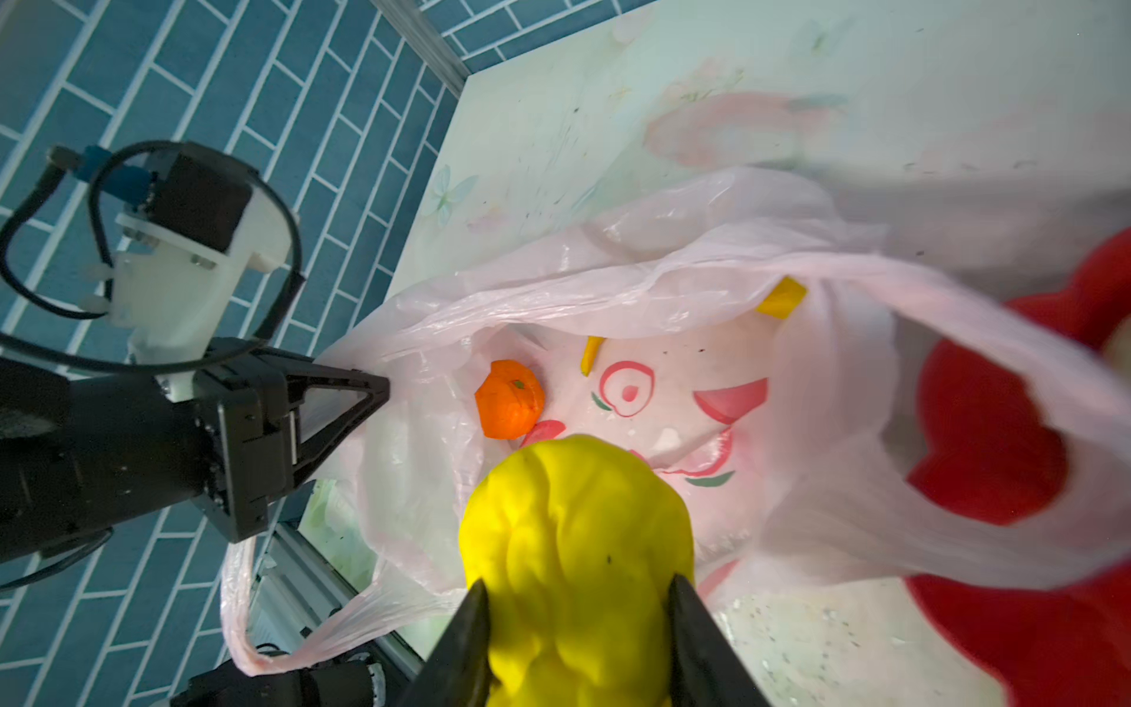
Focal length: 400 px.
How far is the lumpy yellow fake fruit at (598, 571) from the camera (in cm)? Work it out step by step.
True span ≈ 5.2 cm
Edge pixels: (465, 571), (693, 571)
Span in the image = 693 - 465 = 228 px
Distance = focal length × true span / span in the image = 400 × 5.2 / 228 = 9.1 cm
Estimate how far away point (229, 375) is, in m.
0.161
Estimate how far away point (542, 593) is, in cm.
8.0
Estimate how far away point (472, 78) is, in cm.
64.9
